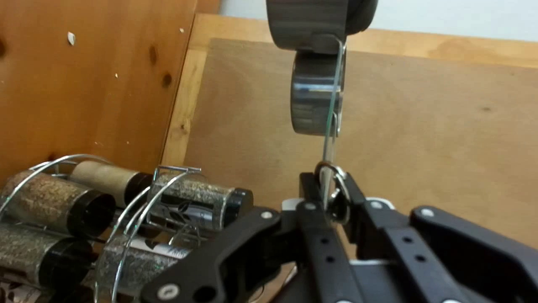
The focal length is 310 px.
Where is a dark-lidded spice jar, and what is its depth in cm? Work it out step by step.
Position in the image: (53, 202)
Edges: (54, 230), (69, 181)
Apparent size = sqrt((69 - 54)**2 + (230 - 181)**2) = 51 px
True size ~ 4.4 cm
Distance from the camera = focal length * true size / apparent size = 310 * 4.4 / 51 = 26.7 cm
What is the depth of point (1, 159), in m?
0.28
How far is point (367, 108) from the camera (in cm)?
50.3
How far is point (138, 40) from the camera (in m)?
0.43
